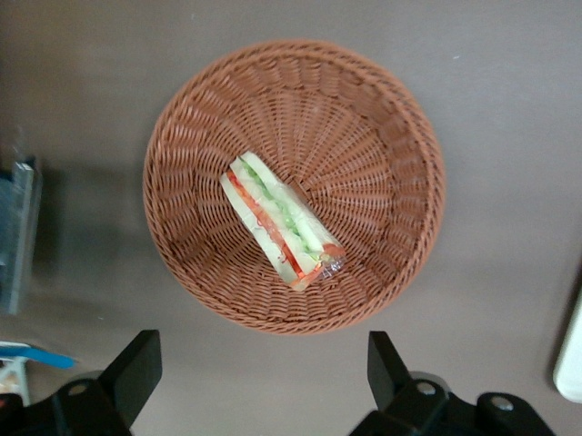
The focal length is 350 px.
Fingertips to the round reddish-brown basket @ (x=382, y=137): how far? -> 10.3 inches
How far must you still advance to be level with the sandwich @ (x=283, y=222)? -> 5.9 inches
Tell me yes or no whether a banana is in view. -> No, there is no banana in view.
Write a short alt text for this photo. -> A wrapped sandwich lies in a round wicker basket on a grey surface, with black gripper fingers at the bottom edge.
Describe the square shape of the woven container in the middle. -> The woven container is actually round, not square.
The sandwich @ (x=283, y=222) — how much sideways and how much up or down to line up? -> right by 0.2 inches, then up by 1.1 inches
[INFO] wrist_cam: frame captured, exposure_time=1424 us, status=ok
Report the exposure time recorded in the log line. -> The recorded exposure time is 1424 us.
